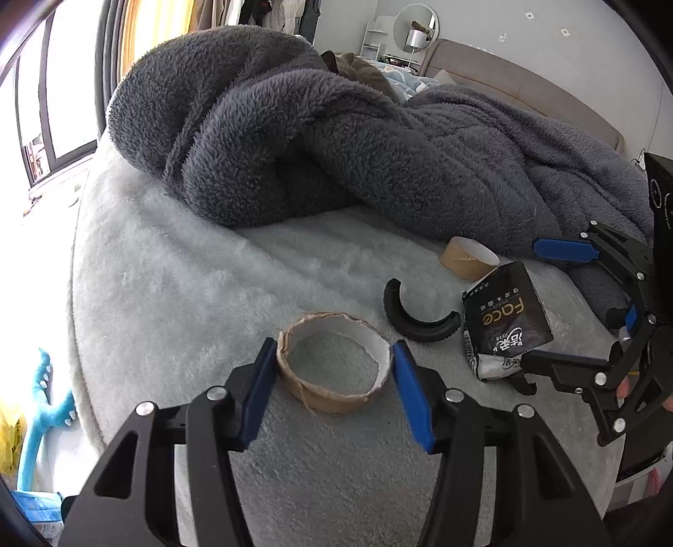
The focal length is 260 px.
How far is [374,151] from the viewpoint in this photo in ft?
0.511

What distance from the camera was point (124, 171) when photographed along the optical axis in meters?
0.220

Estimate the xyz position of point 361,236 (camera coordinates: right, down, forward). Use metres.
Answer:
(0.023, -0.036, 0.216)

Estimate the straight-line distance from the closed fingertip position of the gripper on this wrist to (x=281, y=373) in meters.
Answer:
0.036

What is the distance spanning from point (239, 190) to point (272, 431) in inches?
5.63

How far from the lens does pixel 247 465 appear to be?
8.2 cm

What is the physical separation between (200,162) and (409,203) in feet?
0.510

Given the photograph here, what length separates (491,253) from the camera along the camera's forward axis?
0.210 meters

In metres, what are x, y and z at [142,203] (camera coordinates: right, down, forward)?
(-0.178, -0.070, 0.184)

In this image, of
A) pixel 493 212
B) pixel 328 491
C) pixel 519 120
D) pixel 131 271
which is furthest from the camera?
pixel 519 120

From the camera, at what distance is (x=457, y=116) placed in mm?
275

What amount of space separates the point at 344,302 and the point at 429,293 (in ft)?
0.224

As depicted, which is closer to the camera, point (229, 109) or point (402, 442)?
point (402, 442)

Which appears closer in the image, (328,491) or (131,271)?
(328,491)

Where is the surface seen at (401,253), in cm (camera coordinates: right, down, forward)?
(5.6, -2.1, 21.0)

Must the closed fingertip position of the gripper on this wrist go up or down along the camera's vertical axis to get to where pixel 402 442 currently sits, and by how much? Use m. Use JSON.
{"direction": "down", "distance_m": 0.040}

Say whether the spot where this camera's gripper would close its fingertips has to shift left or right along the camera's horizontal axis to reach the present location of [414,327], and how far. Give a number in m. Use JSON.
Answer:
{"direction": "right", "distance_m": 0.047}

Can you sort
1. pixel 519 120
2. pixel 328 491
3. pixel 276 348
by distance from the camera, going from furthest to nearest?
pixel 519 120 → pixel 276 348 → pixel 328 491

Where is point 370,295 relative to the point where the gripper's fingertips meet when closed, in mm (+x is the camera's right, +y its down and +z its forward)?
(23, -25, 36)

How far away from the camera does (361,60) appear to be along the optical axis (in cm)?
37.9

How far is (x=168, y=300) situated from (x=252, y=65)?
18.9 cm

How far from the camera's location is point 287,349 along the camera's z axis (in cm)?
10.9

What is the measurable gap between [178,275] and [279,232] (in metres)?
0.085

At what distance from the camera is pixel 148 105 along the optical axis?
133 millimetres

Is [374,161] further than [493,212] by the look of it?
No

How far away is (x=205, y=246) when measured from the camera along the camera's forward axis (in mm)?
161

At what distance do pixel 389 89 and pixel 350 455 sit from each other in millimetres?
537
